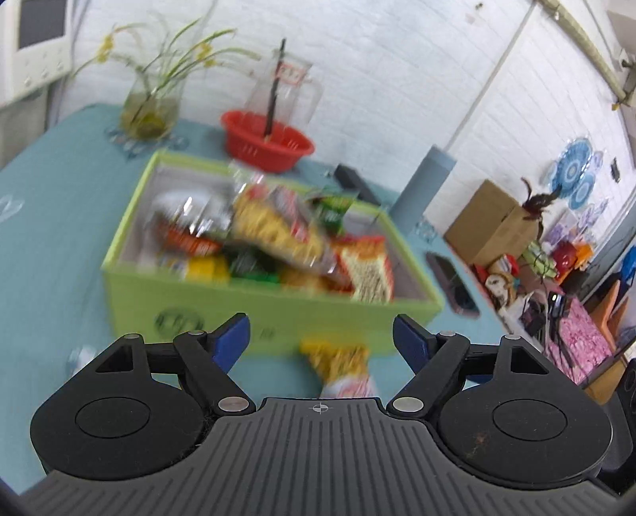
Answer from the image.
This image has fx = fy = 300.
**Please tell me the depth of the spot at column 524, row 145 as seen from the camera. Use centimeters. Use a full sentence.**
The spot at column 524, row 145 is at a depth of 78.2 centimeters.

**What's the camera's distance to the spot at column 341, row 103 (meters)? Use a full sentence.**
Seen from the camera, the spot at column 341, row 103 lies at a depth of 0.608 meters.

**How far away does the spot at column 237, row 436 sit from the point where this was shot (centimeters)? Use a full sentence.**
Along the camera's viewing axis, the spot at column 237, row 436 is 5.1 centimeters out.

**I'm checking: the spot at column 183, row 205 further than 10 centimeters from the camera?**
Yep.

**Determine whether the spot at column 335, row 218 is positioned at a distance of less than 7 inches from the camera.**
Nope.

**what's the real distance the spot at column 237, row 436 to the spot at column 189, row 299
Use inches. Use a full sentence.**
The distance of the spot at column 237, row 436 from the spot at column 189, row 299 is about 5.4 inches.

